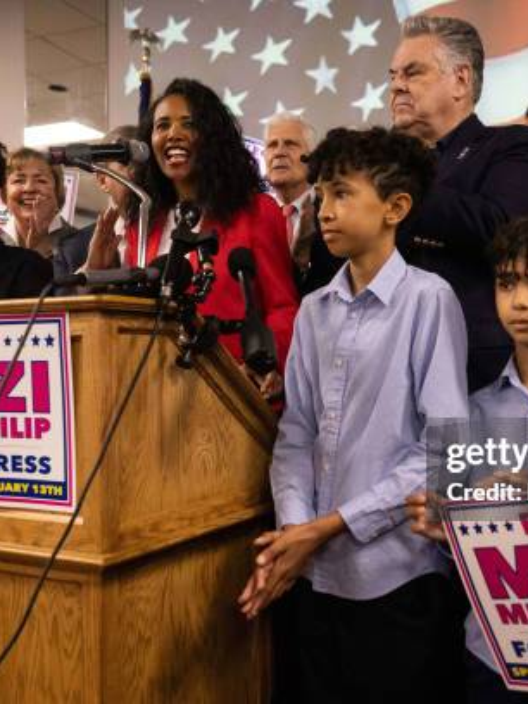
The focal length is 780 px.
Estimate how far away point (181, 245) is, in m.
1.218
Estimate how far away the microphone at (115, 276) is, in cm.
116.4
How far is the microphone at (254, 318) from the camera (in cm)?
118.6
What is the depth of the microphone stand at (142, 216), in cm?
132.0
